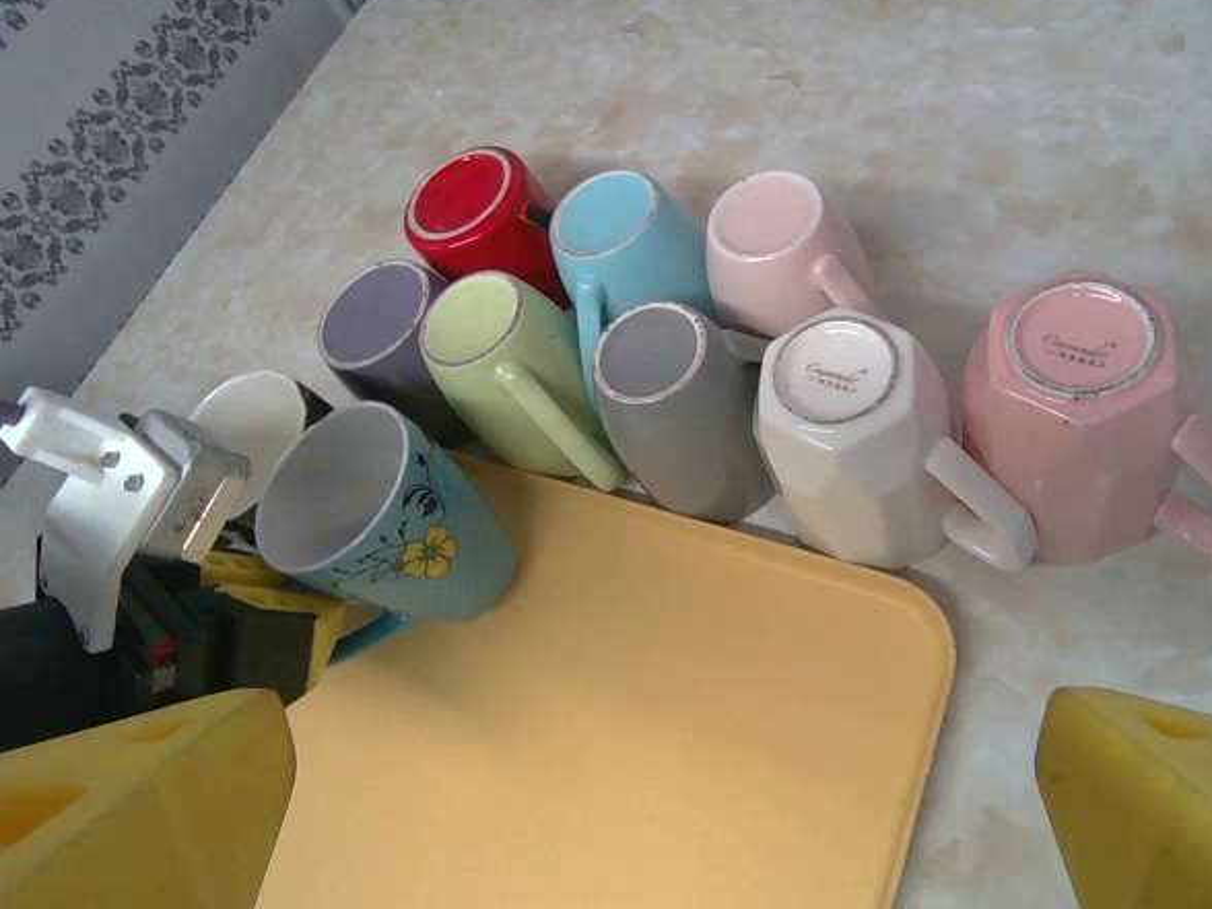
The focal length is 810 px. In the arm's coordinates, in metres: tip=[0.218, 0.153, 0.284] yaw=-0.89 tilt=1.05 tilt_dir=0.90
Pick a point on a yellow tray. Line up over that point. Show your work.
Yellow tray: at (689, 714)
Spot straight below the gripper: (906, 862)
Error right in the picture ≈ -0.086 m
Error up in the picture ≈ 0.062 m
Picture right, in the arm's axes = (cos(yaw), sin(yaw)) = (cos(-0.89), sin(-0.89)) = (0.629, -0.777)
Picture up, in the arm's axes = (-sin(yaw), cos(yaw)) = (0.777, 0.629)
Move = error right × picture right + error up × picture up = -0.086 × (0.629, -0.777) + 0.062 × (0.777, 0.629) = (-0.006, 0.106) m
Goal = tip + move = (0.218, 0.153) + (-0.006, 0.106) = (0.212, 0.259) m
Distance to move = √((-0.006)² + 0.106²) = 0.106 m
Lined up before moving (within 0.02 m)? 0.106 ≥ 0.02, so no
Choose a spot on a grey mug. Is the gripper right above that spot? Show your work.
Grey mug: at (675, 378)
Spot straight below the gripper: (906, 862)
Error right in the picture ≈ -0.056 m
Error up in the picture ≈ 0.173 m
Picture right, in the arm's axes = (cos(yaw), sin(yaw)) = (cos(-0.89), sin(-0.89)) = (0.629, -0.777)
Picture up, in the arm's axes = (-sin(yaw), cos(yaw)) = (0.777, 0.629)
Move = error right × picture right + error up × picture up = -0.056 × (0.629, -0.777) + 0.173 × (0.777, 0.629) = (0.099, 0.152) m
Goal = tip + move = (0.218, 0.153) + (0.099, 0.152) = (0.317, 0.305) m
Distance to move = √(0.099² + 0.152²) = 0.181 m
Lined up (within 0.02 m)? 0.181 ≥ 0.02, so no
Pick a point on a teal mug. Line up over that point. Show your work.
Teal mug: at (345, 516)
Spot straight below the gripper: (906, 862)
Error right in the picture ≈ -0.226 m
Error up in the picture ≈ 0.144 m
Picture right, in the arm's axes = (cos(yaw), sin(yaw)) = (cos(-0.89), sin(-0.89)) = (0.629, -0.777)
Picture up, in the arm's axes = (-sin(yaw), cos(yaw)) = (0.777, 0.629)
Move = error right × picture right + error up × picture up = -0.226 × (0.629, -0.777) + 0.144 × (0.777, 0.629) = (-0.030, 0.266) m
Goal = tip + move = (0.218, 0.153) + (-0.030, 0.266) = (0.188, 0.419) m
Distance to move = √((-0.030)² + 0.266²) = 0.268 m
Lined up before moving (within 0.02 m)? 0.268 ≥ 0.02, so no
